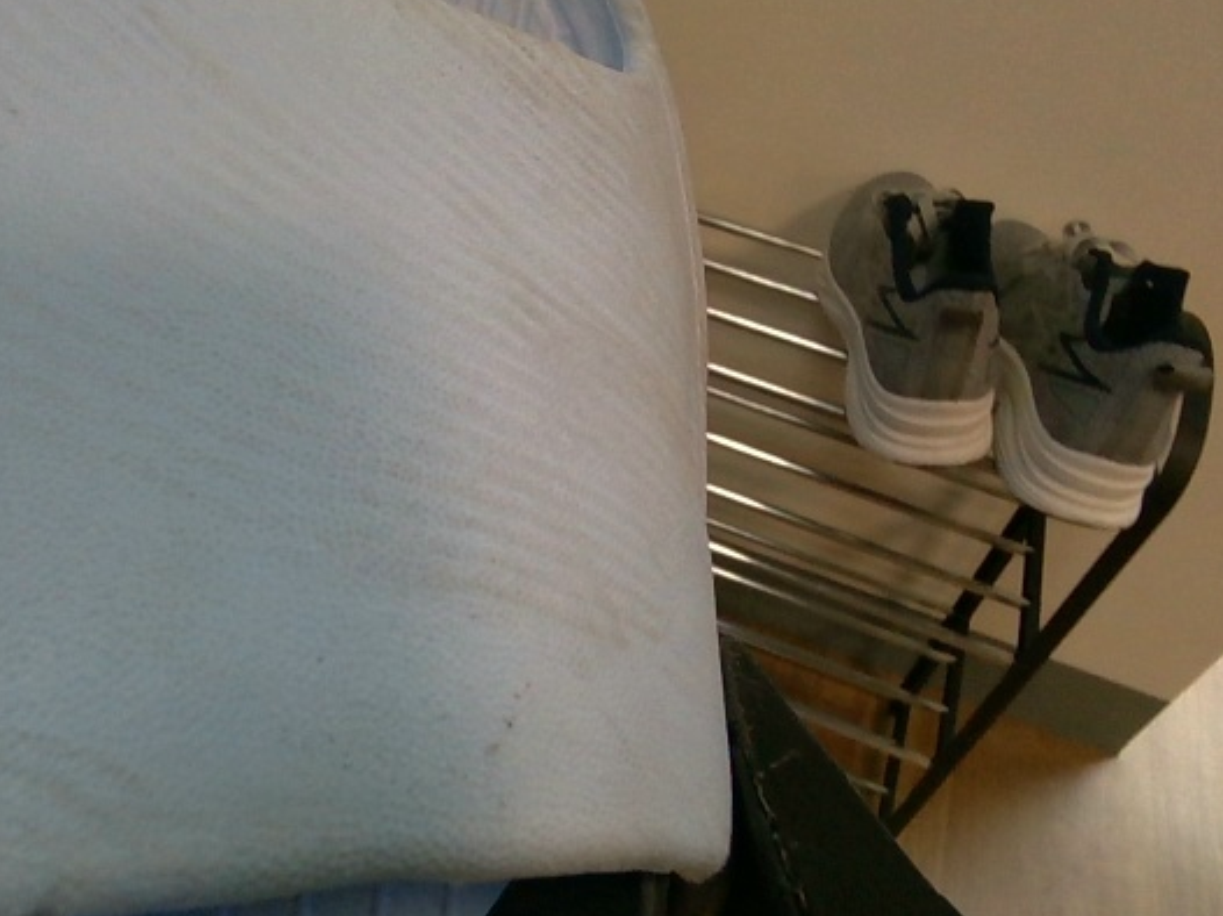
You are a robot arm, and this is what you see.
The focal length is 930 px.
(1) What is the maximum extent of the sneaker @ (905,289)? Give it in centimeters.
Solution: 16.6
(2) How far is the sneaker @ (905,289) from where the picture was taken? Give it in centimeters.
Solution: 50.4
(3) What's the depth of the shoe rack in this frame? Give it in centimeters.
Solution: 85.0
